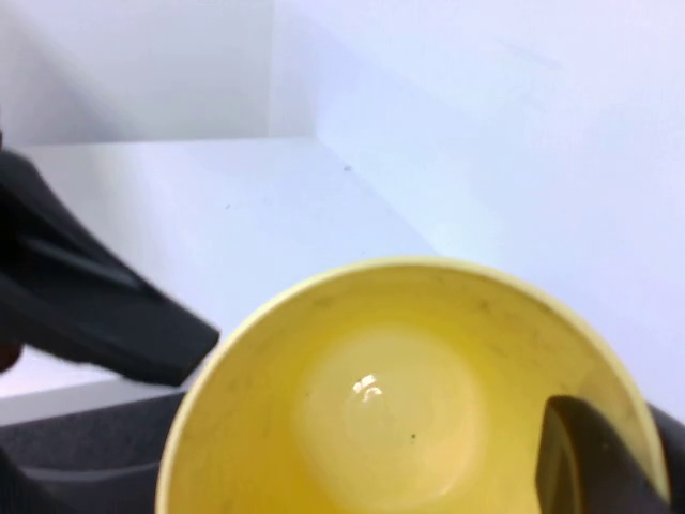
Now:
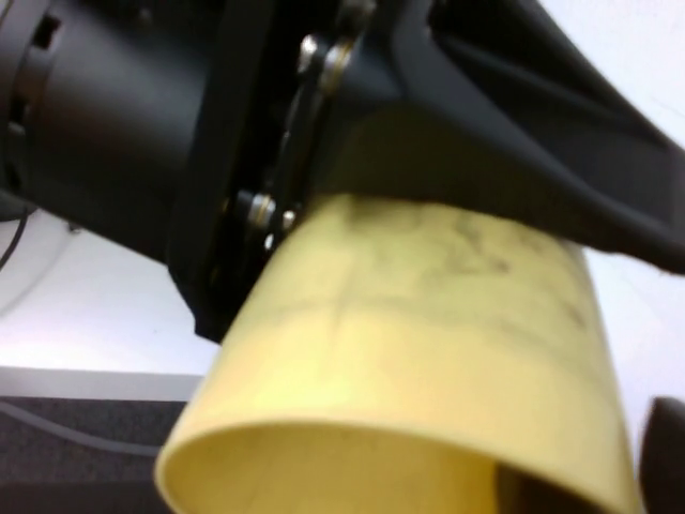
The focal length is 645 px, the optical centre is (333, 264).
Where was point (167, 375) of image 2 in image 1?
[80, 385]
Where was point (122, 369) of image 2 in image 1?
[36, 389]
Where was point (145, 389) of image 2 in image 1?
[63, 403]
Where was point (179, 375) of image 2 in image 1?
[91, 382]
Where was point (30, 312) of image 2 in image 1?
out of view
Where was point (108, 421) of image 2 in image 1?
[74, 455]
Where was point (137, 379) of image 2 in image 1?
[53, 395]
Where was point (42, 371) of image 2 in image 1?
out of view
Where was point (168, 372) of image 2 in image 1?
[80, 381]
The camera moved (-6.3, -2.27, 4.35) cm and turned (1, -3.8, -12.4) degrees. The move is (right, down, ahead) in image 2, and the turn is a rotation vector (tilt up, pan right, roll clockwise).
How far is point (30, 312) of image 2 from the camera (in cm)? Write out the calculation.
Same point in image 1: out of view, so can't triangulate
Estimated depth ≈ 55.6 cm
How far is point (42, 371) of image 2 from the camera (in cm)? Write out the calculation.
Same point in image 1: out of view, so can't triangulate
Estimated depth ≈ 52.7 cm
